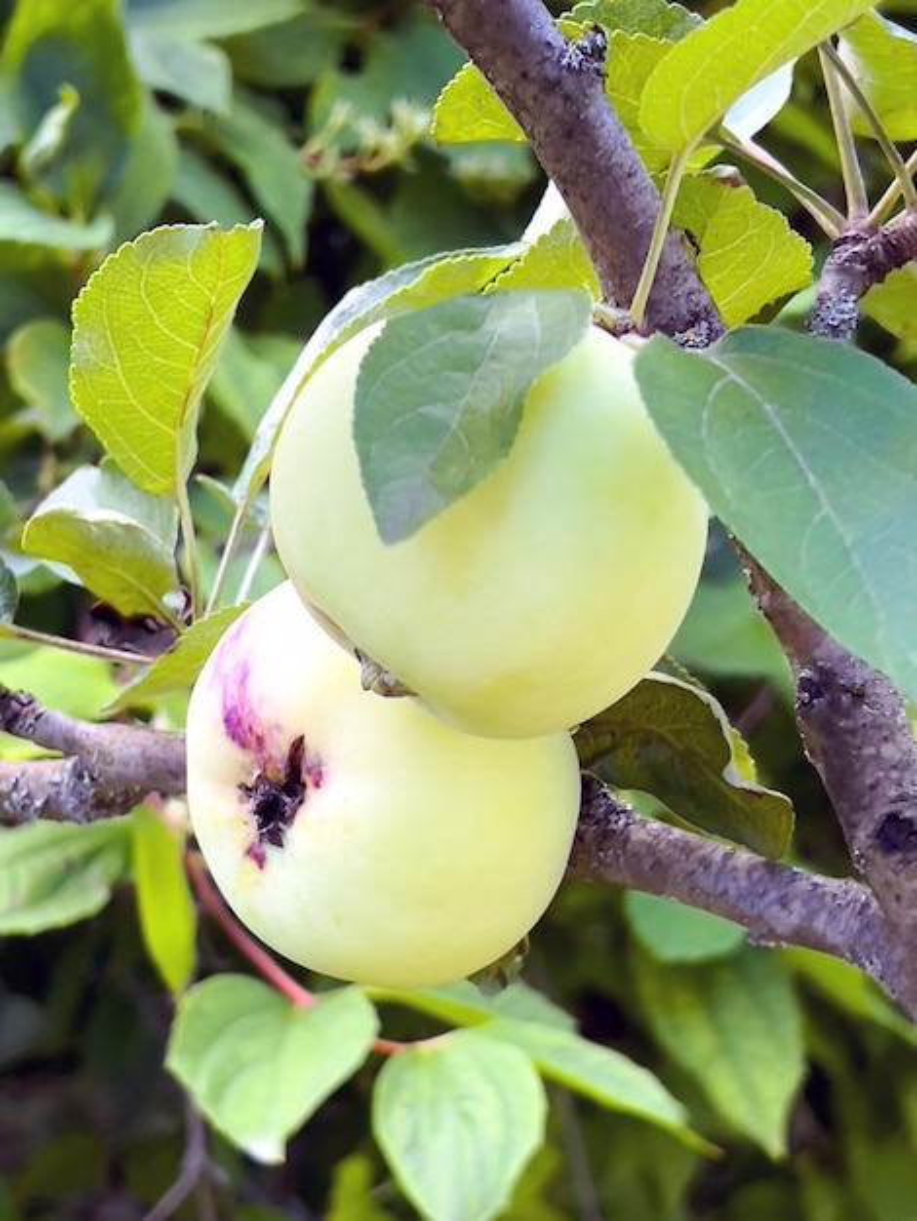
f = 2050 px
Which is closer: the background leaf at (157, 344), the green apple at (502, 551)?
The green apple

